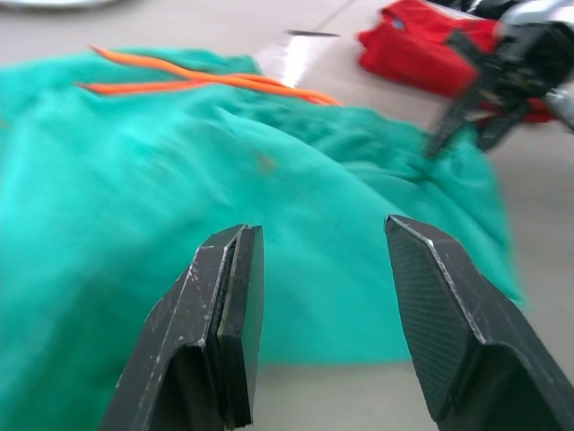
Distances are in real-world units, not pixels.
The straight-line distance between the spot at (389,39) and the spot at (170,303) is 36.4cm.
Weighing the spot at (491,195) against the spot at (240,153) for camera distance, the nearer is the spot at (240,153).
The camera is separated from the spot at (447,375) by 6.3cm.
